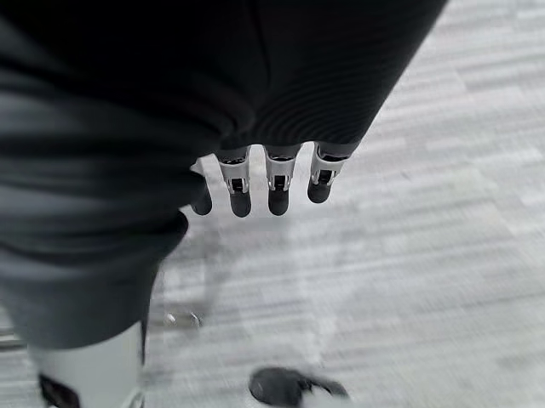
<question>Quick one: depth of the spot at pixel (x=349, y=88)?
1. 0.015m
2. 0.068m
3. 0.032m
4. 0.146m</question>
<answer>2</answer>
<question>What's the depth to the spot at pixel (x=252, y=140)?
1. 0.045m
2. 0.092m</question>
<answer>2</answer>
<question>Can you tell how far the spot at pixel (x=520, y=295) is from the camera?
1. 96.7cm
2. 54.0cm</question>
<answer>2</answer>
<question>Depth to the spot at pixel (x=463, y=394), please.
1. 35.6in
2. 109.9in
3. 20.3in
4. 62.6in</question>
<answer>3</answer>
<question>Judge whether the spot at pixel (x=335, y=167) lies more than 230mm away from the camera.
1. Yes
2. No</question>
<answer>2</answer>
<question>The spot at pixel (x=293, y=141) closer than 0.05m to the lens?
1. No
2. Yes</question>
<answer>1</answer>
